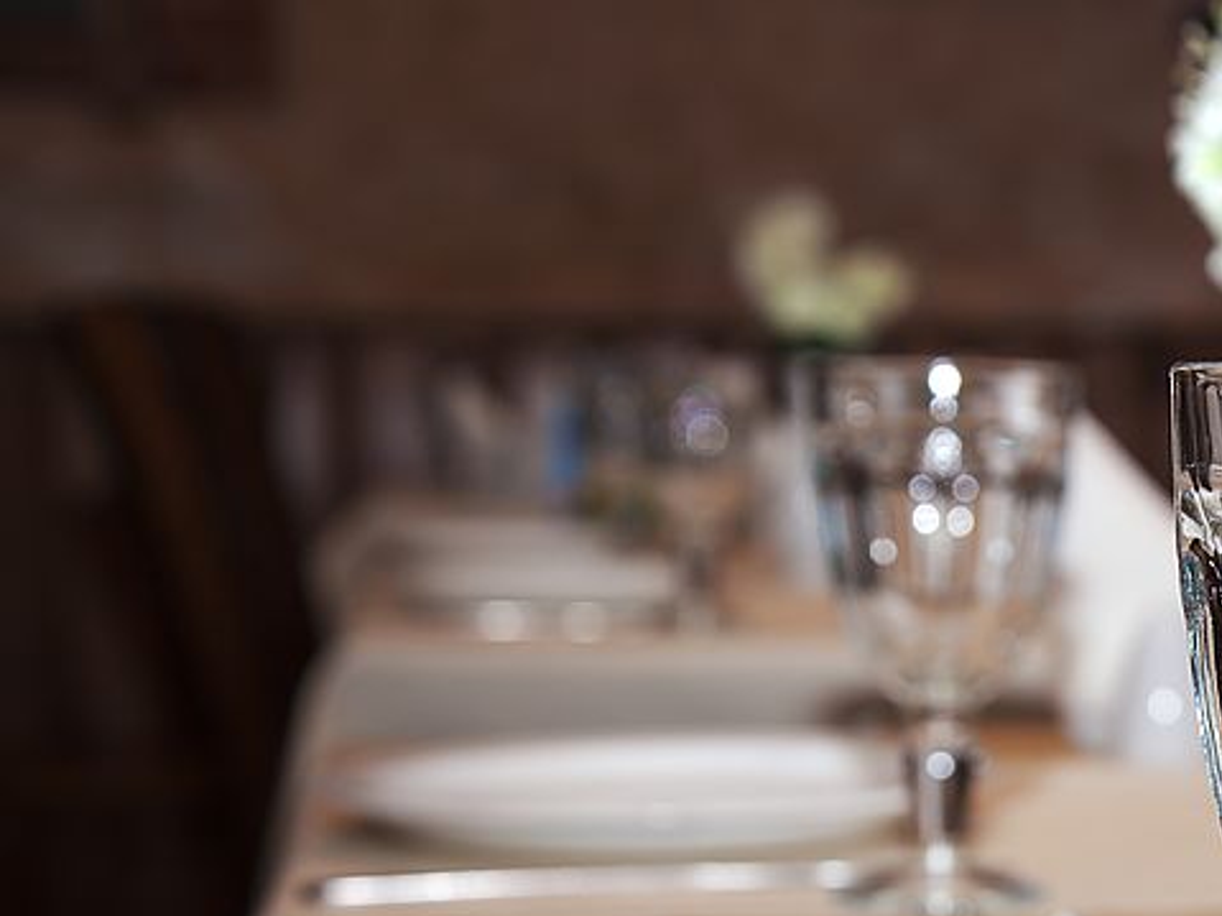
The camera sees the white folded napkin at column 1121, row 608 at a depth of 137.4 cm.
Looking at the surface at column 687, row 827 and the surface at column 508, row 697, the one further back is the surface at column 508, row 697.
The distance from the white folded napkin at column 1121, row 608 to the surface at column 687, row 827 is 27.2 cm.
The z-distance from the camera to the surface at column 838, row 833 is 117.3 cm.
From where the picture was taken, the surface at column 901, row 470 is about 109.9 cm away.
